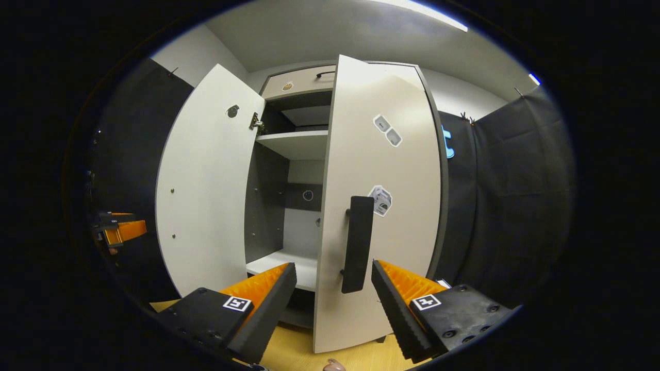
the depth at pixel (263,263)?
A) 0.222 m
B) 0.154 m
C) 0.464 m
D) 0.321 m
C

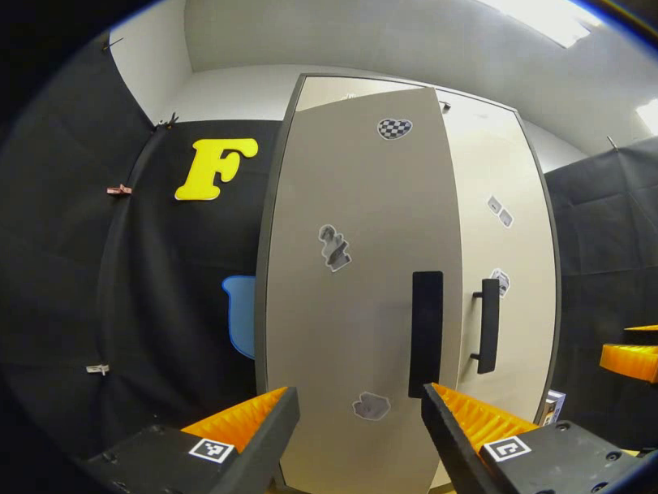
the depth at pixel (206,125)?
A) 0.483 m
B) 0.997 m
B

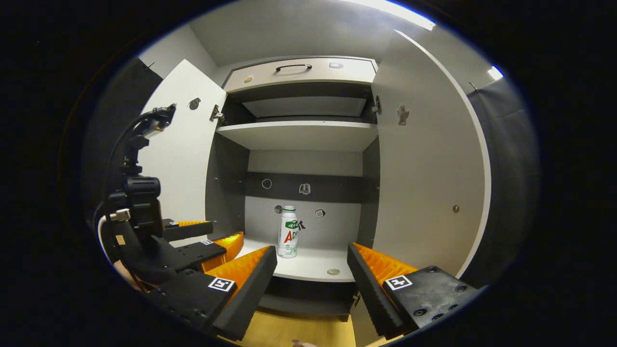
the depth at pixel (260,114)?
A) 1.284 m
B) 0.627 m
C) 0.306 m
B

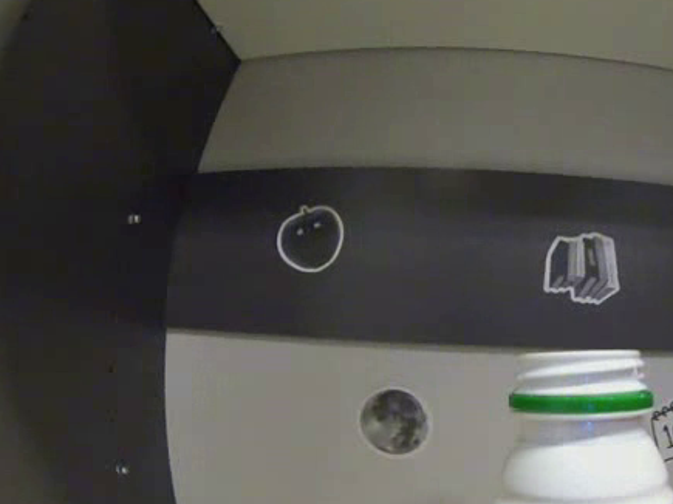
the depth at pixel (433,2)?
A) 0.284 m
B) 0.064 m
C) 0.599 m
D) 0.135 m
A

